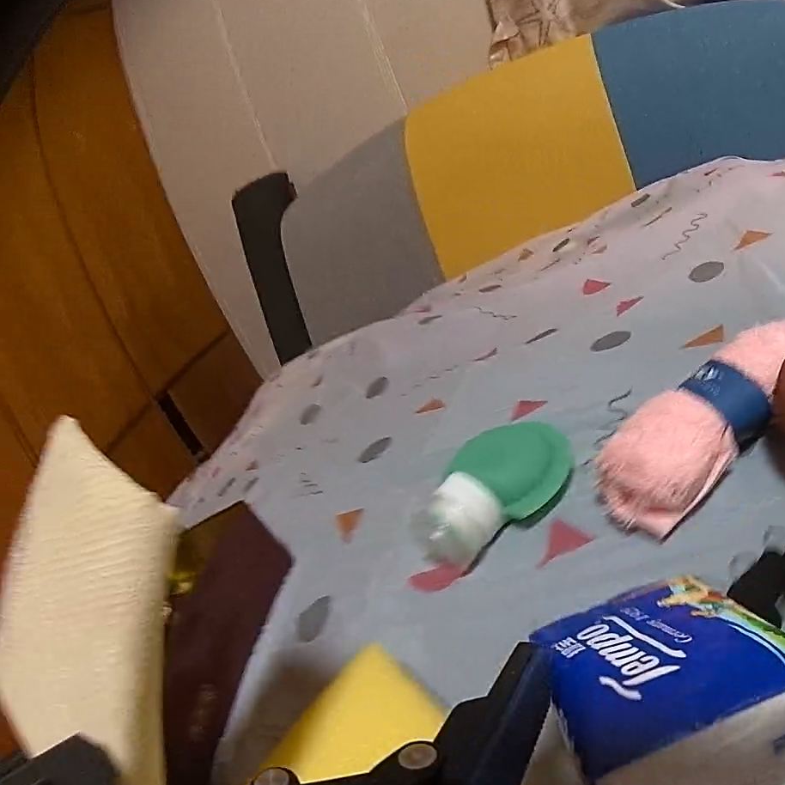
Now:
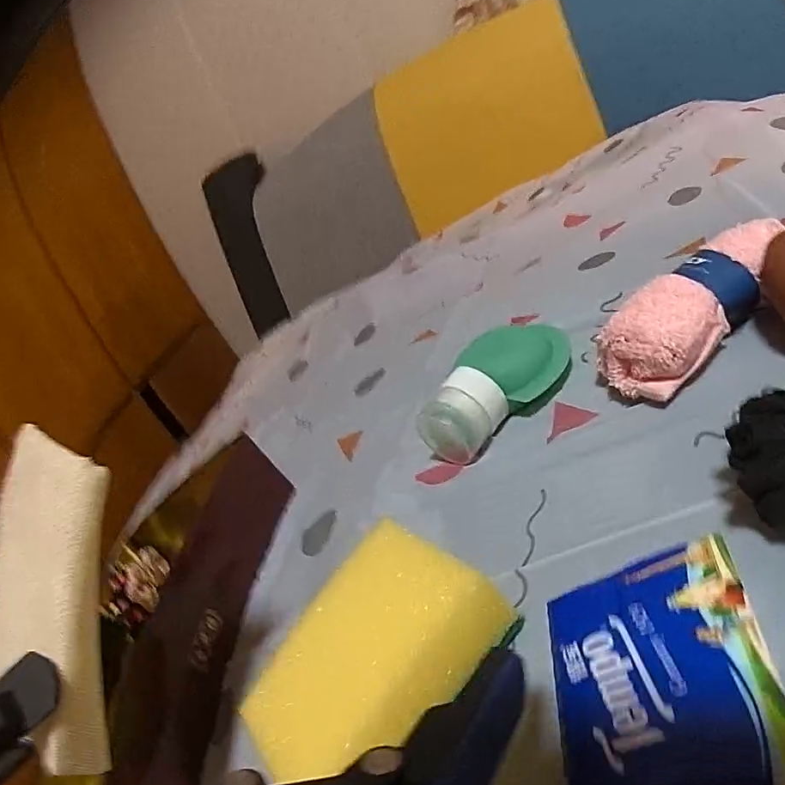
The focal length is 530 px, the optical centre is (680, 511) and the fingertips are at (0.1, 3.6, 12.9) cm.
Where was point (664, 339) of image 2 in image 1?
[665, 474]
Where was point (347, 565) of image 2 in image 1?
[334, 685]
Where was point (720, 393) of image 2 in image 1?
[721, 529]
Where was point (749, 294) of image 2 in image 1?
[760, 414]
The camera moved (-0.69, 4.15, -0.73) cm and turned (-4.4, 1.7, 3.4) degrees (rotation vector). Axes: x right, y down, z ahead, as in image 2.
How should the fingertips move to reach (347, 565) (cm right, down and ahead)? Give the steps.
In image 1: (334, 685)
Lens distortion: too large to triangulate
Depth ≈ 17.1 cm
Right of the camera ≈ -12.6 cm
Down from the camera ≈ 2.0 cm
From the fingertips = (right, down, depth) − fingertips = (-12.6, 2.0, 17.1) − (0.1, 3.6, 12.9) = (-12.7, -1.6, 4.2) cm
Would the fingertips close on that exact spot? no
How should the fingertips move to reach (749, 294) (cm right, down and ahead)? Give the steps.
In image 1: (760, 414)
Lens distortion: too large to triangulate
Depth ≈ 23.7 cm
Right of the camera ≈ 3.3 cm
Down from the camera ≈ -10.4 cm
From the fingertips = (right, down, depth) − fingertips = (3.3, -10.4, 23.7) − (0.1, 3.6, 12.9) = (3.2, -14.0, 10.8) cm
Would the fingertips close on that exact spot? no
